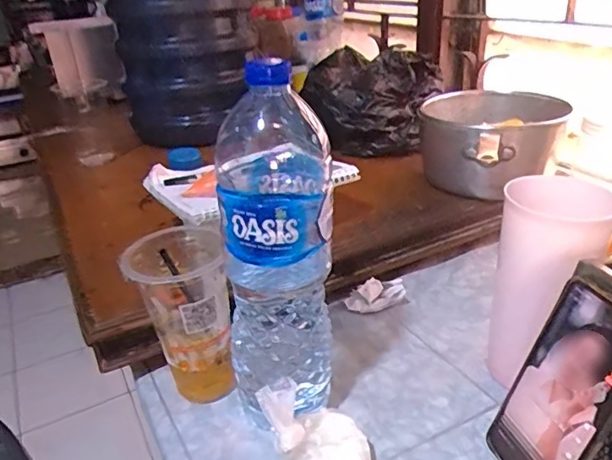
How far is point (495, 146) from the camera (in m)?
0.658
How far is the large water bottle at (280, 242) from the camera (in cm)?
42.8
